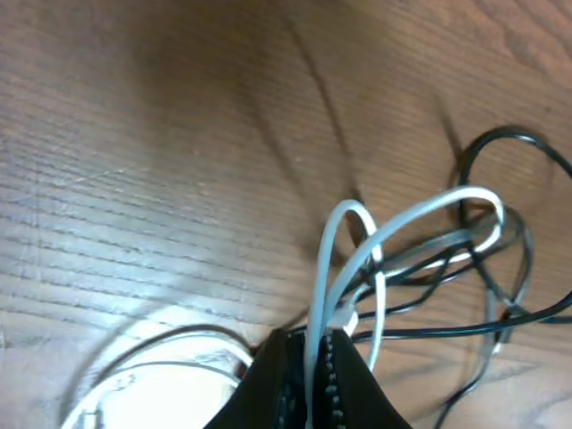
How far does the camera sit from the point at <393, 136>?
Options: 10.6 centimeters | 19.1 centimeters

19.1 centimeters

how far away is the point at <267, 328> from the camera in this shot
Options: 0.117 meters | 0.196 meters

0.196 meters

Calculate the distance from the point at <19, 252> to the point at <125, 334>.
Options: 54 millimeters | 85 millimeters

54 millimeters

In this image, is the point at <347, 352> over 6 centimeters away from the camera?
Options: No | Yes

Yes

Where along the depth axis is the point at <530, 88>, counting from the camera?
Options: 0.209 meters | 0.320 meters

0.209 meters

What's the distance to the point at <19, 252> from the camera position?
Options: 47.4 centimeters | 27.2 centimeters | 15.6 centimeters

15.6 centimeters

